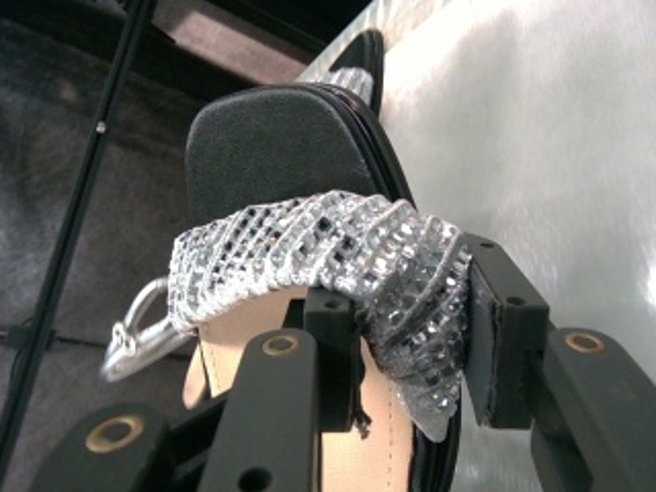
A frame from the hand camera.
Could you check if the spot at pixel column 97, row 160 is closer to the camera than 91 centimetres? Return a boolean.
false
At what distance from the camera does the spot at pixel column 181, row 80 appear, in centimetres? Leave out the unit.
141.4
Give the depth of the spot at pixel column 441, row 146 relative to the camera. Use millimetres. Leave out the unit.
210
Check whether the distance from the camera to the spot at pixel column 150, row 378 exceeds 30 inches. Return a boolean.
true
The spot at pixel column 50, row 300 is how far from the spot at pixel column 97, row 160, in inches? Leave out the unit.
14.6
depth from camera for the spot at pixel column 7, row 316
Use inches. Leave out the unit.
44.5
